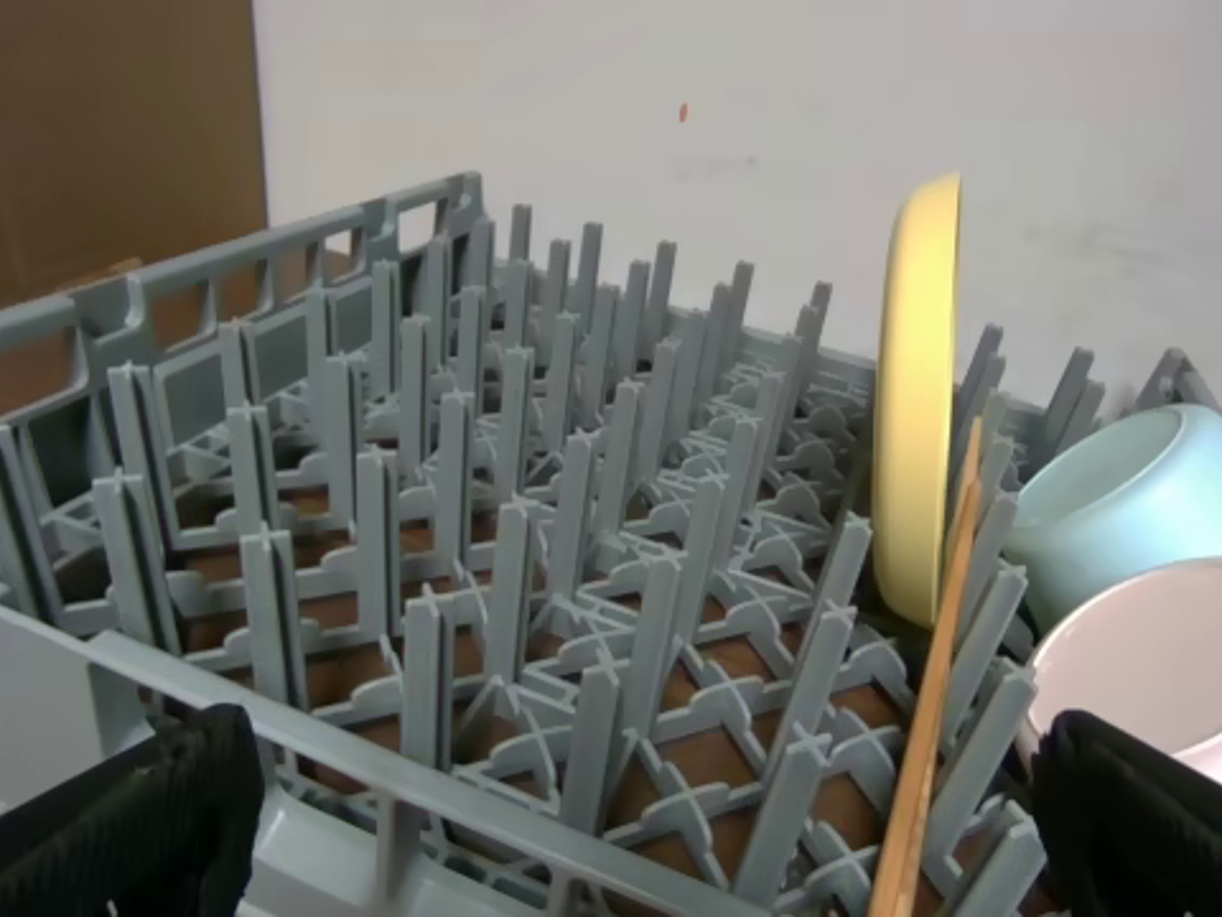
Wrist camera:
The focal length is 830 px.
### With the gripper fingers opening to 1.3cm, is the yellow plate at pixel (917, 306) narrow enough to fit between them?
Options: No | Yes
No

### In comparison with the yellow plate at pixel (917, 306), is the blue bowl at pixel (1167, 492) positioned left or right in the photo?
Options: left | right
right

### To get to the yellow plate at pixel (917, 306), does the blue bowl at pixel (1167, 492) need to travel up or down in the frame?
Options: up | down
up

